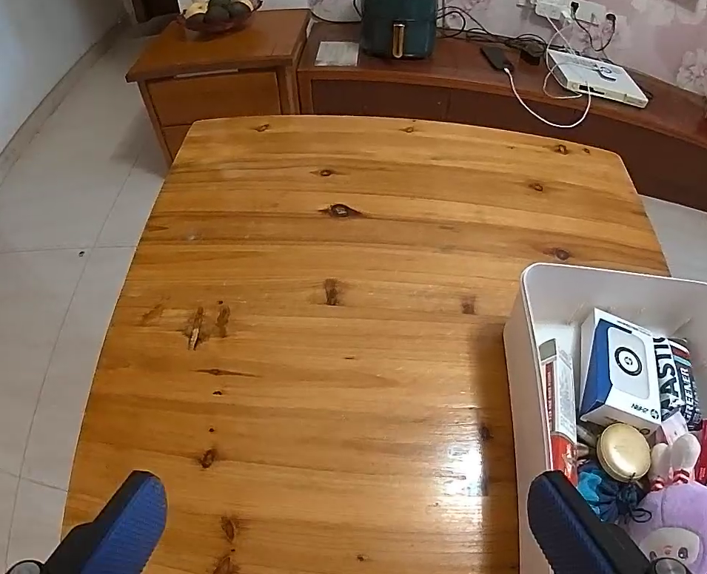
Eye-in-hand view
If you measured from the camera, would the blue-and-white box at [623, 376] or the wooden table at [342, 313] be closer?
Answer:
blue-and-white box
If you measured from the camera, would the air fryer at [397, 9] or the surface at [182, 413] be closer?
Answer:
surface at [182, 413]
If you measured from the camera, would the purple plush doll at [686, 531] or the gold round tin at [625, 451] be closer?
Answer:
purple plush doll
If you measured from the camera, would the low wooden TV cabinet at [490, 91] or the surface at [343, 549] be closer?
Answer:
surface at [343, 549]
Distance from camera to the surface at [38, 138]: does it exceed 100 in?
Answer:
No.
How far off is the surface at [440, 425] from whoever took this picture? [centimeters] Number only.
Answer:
37.3
